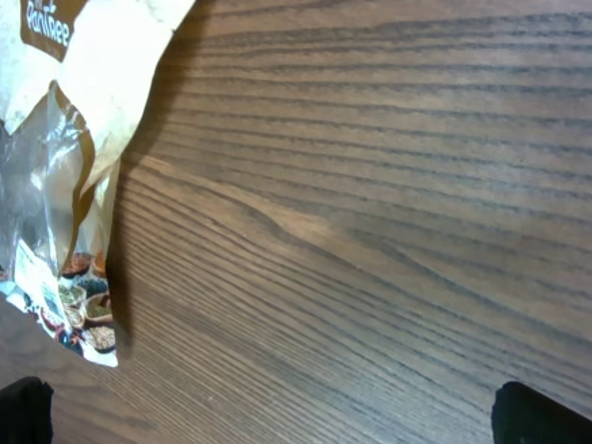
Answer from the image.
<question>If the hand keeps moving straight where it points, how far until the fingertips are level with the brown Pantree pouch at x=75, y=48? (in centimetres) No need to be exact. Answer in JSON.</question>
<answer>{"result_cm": 14}</answer>
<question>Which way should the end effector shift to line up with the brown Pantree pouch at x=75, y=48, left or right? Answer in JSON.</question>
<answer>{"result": "left"}</answer>
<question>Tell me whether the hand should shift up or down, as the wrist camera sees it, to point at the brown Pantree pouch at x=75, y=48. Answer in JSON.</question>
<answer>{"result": "up"}</answer>
